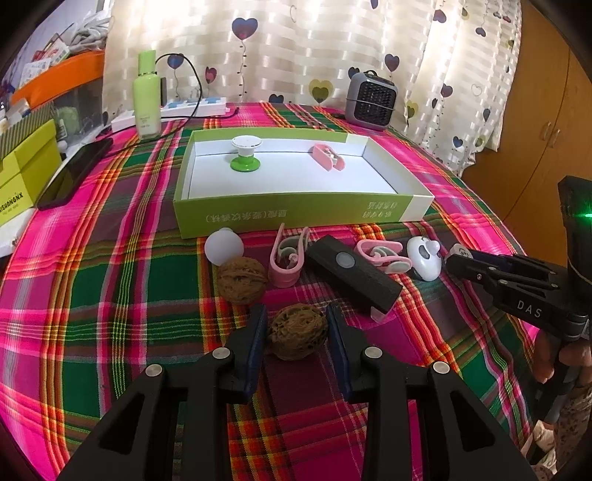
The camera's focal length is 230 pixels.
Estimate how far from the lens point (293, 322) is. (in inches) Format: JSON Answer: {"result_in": 4.0}
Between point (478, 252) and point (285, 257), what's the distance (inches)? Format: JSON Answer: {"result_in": 7.3}
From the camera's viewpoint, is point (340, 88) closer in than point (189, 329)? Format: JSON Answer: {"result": false}
